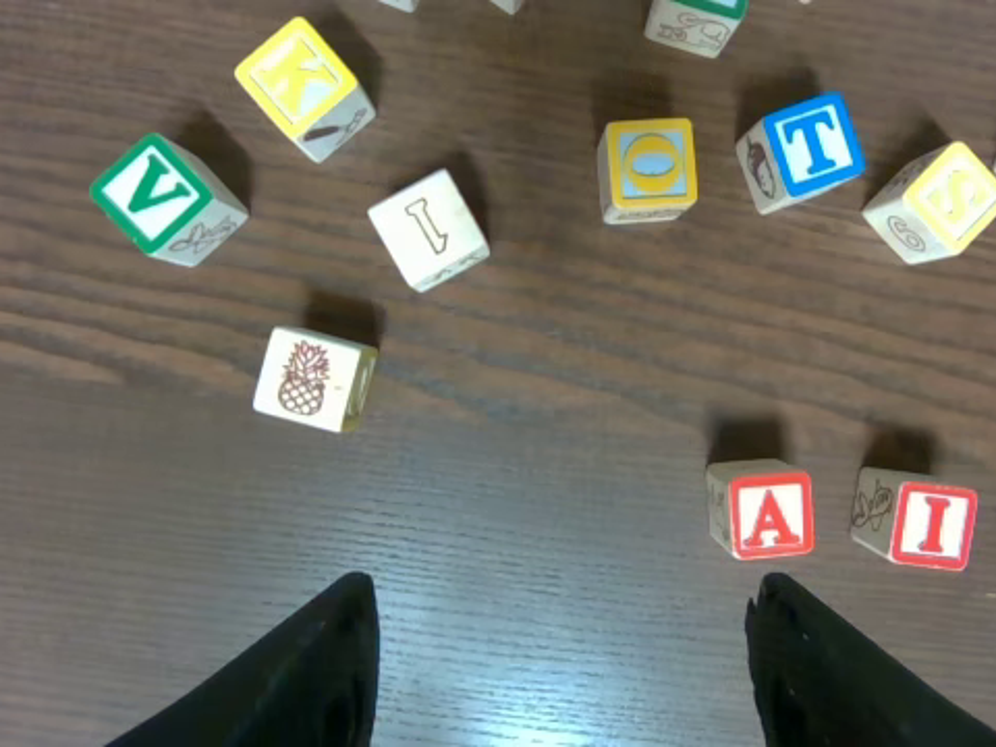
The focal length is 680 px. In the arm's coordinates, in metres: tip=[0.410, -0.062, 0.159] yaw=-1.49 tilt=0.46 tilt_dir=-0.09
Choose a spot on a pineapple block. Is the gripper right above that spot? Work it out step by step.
Pineapple block: pixel (312, 391)
Spot straight below the gripper: (519, 459)
Offset right in the picture ≈ -0.070 m
Offset up in the picture ≈ 0.027 m
Picture right, in the arm's axes = (cos(yaw), sin(yaw)) = (cos(-1.49), sin(-1.49)) = (0.081, -0.997)
Picture up, in the arm's axes = (-sin(yaw), cos(yaw)) = (0.997, 0.081)
Move = offset right × picture right + offset up × picture up = -0.070 × (0.081, -0.997) + 0.027 × (0.997, 0.081) = (0.021, 0.072) m
New position = tip + move = (0.410, -0.062) + (0.021, 0.072) = (0.431, 0.010) m
Distance to move = √(0.021² + 0.072²) = 0.075 m
Lined up (within 0.02 m)? 0.075 ≥ 0.02, so no
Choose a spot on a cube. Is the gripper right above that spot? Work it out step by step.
Cube: pixel (943, 198)
Spot straight below the gripper: (519, 459)
Offset right in the picture ≈ 0.147 m
Offset up in the picture ≈ 0.096 m
Picture right, in the arm's axes = (cos(yaw), sin(yaw)) = (cos(-1.49), sin(-1.49)) = (0.081, -0.997)
Picture up, in the arm's axes = (-sin(yaw), cos(yaw)) = (0.997, 0.081)
Move = offset right × picture right + offset up × picture up = 0.147 × (0.081, -0.997) + 0.096 × (0.997, 0.081) = (0.108, -0.139) m
New position = tip + move = (0.410, -0.062) + (0.108, -0.139) = (0.518, -0.201) m
Distance to move = √(0.108² + (-0.139)²) = 0.176 m
Lined up (within 0.02 m)? 0.176 ≥ 0.02, so no
